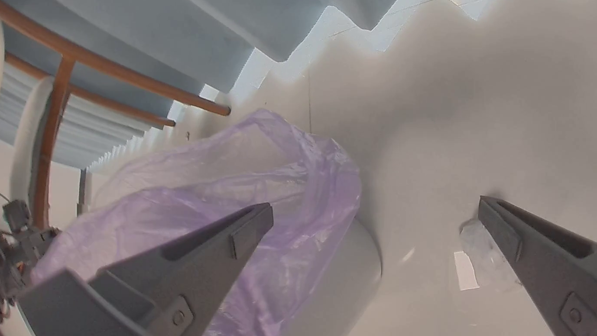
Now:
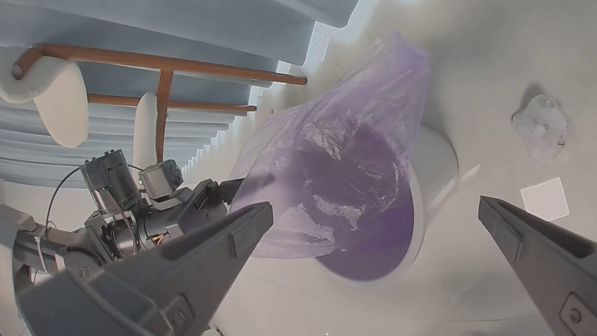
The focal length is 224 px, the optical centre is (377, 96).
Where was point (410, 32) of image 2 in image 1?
[357, 90]
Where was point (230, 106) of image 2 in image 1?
[146, 115]
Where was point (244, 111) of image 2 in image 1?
[162, 124]
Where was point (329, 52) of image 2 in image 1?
[262, 87]
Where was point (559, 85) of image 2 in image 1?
[526, 196]
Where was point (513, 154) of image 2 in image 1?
[454, 271]
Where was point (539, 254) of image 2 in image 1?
on the gripper
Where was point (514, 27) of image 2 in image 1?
[485, 114]
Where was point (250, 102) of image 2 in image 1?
[169, 115]
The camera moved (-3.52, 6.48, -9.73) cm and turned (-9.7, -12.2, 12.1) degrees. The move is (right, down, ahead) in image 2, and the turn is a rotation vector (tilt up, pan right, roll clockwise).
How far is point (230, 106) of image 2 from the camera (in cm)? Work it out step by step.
Same point in image 1: (146, 115)
Lens distortion: too large to triangulate
Depth by eye ≈ 78.0 cm
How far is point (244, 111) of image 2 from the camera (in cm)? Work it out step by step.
Same point in image 1: (162, 124)
Lens distortion: too large to triangulate
Depth by eye ≈ 83.5 cm
